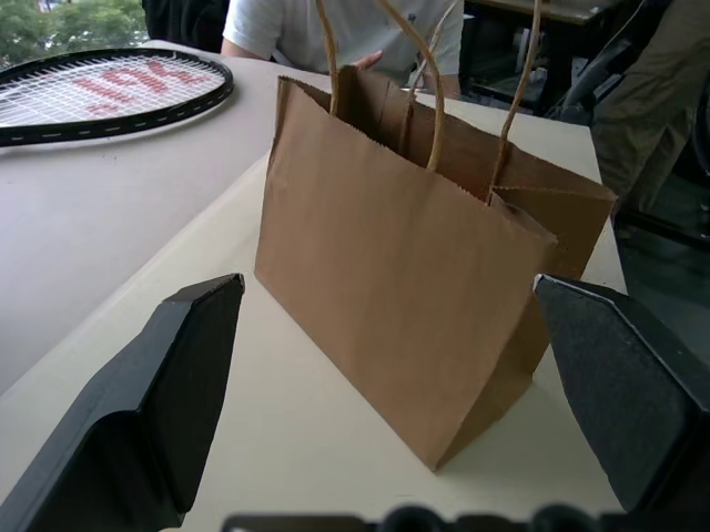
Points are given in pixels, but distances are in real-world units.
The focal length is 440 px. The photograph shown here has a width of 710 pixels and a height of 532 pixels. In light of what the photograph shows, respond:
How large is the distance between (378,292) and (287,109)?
0.127 m

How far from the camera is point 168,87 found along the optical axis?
0.587m

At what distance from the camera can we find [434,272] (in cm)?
20.8

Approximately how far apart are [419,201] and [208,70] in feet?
1.914

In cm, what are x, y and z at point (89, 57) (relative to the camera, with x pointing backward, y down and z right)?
(-63.7, -31.3, -39.5)

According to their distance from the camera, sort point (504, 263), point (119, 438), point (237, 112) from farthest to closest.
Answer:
point (237, 112) > point (504, 263) > point (119, 438)

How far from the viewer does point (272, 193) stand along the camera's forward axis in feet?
0.961

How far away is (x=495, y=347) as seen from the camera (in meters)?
0.192

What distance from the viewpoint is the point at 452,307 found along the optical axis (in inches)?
8.05

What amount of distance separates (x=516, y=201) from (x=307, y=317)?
162 millimetres

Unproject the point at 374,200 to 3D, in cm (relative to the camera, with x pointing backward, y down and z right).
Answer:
(-22.7, -3.5, 1.0)

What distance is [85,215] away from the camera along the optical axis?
0.381 m

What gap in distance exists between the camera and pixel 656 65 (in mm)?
1136

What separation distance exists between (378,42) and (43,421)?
0.926 m

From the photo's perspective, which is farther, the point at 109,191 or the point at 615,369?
the point at 109,191

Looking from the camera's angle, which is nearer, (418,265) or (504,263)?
(504,263)

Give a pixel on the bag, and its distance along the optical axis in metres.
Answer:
[399,289], 0.226 metres

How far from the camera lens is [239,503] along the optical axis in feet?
0.711
